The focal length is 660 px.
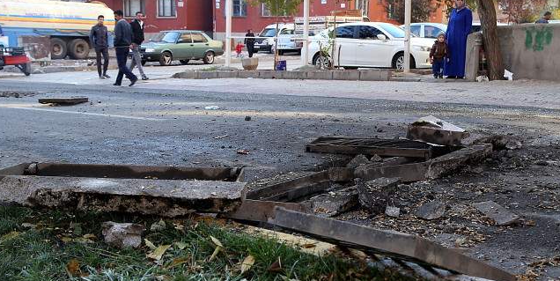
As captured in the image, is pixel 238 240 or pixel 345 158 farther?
pixel 345 158

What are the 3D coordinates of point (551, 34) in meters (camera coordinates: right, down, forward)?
(6.50, -2.53, 15.76)

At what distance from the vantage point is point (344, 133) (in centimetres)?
787

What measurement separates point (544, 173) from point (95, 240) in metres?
3.86

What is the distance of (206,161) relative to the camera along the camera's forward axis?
616cm

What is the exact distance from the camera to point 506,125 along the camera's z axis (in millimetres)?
8586

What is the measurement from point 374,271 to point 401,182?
224 cm

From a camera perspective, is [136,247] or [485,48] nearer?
[136,247]

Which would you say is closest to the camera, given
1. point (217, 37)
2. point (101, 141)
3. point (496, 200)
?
point (496, 200)

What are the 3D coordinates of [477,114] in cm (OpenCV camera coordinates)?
(296, -38, 986)

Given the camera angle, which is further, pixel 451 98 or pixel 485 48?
pixel 485 48

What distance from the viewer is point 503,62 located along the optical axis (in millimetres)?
16624

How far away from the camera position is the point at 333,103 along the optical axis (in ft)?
39.0

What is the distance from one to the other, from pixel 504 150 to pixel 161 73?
18880mm

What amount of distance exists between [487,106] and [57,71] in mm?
19719

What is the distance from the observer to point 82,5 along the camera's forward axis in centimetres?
3493

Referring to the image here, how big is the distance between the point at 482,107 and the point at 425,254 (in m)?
8.97

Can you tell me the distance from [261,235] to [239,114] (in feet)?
22.0

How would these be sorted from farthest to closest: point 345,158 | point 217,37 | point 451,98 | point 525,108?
point 217,37 > point 451,98 > point 525,108 > point 345,158

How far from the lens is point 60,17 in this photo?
109 ft

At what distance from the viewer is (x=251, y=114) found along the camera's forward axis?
1004 centimetres

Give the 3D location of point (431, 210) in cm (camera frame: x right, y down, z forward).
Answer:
(96, 45, 418)

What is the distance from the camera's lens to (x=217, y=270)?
2.96 metres
